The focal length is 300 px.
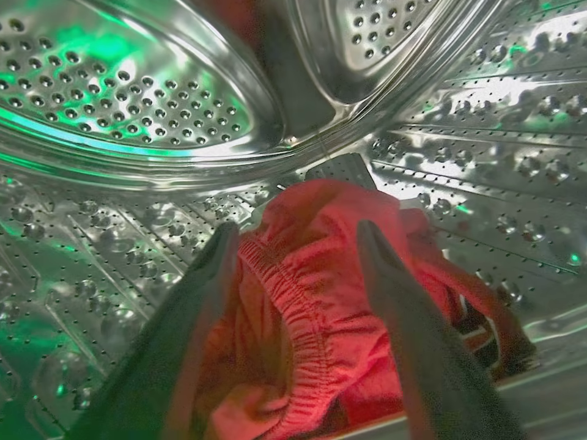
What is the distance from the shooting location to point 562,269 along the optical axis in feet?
0.614

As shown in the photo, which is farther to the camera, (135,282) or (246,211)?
(246,211)

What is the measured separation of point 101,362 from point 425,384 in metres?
0.231

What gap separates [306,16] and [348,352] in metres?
0.262

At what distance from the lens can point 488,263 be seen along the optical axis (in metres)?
0.220

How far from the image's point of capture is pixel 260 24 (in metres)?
0.251

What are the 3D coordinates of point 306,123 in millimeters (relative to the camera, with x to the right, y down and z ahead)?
(14, -108, 335)

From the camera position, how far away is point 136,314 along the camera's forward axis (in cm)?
23.7

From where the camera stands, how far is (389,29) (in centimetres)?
27.5

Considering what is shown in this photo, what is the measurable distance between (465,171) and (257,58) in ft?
0.687

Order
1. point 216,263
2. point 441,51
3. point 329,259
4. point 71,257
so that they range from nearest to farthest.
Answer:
point 216,263 → point 329,259 → point 71,257 → point 441,51

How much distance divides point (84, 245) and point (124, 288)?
5.0 centimetres

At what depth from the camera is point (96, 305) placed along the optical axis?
0.230 meters

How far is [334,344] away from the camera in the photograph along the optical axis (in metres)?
0.151

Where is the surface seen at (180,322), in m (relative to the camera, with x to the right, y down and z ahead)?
(-0.027, 0.025, 0.073)

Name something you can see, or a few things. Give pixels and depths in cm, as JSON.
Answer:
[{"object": "drum", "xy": [96, 91], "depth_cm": 25.5}, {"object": "clothes", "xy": [305, 294], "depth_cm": 16.4}]

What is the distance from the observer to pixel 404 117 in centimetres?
31.0

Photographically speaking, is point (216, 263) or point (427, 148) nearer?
point (216, 263)
